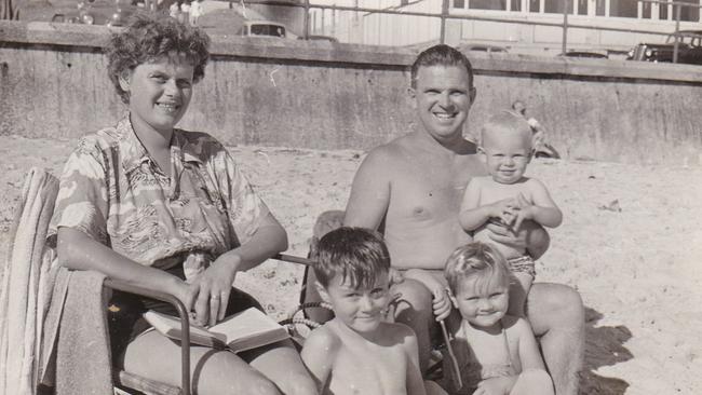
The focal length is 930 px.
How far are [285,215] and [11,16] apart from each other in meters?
7.05

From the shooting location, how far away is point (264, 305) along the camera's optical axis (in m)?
5.75

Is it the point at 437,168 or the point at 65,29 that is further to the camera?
the point at 65,29

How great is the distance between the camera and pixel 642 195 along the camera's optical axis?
371 inches

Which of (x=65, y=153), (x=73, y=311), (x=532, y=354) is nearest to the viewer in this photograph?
(x=73, y=311)

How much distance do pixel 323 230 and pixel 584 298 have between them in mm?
2891

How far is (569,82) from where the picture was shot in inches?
465

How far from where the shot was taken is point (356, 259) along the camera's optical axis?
123 inches

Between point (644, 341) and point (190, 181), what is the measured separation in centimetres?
328

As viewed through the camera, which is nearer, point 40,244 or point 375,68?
point 40,244

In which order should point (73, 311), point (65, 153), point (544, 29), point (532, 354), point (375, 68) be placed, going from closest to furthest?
point (73, 311) → point (532, 354) → point (65, 153) → point (375, 68) → point (544, 29)

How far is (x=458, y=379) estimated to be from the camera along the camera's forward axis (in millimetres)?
3488

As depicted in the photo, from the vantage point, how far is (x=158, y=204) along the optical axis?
335 centimetres

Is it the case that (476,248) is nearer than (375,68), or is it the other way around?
(476,248)

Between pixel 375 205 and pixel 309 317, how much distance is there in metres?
0.56

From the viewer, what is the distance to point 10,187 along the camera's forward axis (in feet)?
25.1

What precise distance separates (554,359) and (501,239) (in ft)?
1.70

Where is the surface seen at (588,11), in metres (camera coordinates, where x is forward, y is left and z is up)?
(24.16, -6.14, 4.82)

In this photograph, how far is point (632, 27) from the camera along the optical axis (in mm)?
23609

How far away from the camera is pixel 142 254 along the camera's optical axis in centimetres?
327

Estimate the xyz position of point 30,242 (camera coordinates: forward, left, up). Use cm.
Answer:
(316, 108, -15)

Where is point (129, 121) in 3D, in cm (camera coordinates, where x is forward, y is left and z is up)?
(350, 83, 29)

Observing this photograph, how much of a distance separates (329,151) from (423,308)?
6.98 meters
